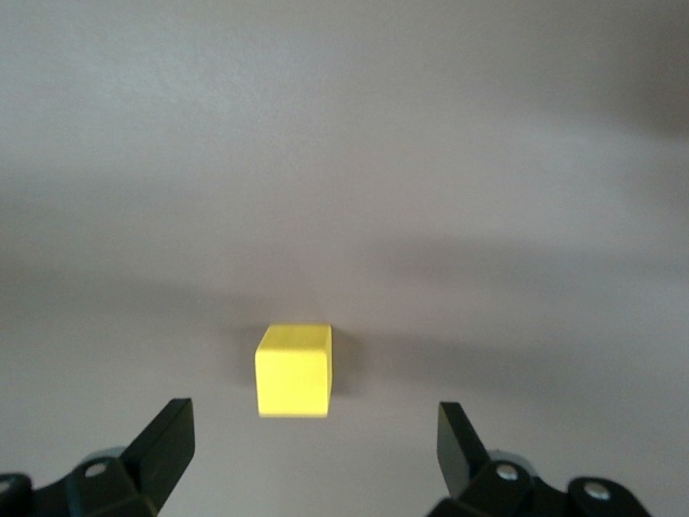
Going 30 cm along the direction the fingers point: short of the block at [293, 371] still? Answer yes or no.
no
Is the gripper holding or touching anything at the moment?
No, the gripper isn't holding or touching any object.
Am I to the right of the block at [293, 371], meaning I should slide left? Answer yes or no.
yes
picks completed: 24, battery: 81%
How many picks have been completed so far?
So far, 24 picks have been completed.
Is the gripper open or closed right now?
The gripper is open, with its two fingers spread wide apart.
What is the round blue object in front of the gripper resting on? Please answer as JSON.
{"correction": "The object in front of the gripper is a yellow cube-like block, not a round blue one", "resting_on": "a plain grey surface"}
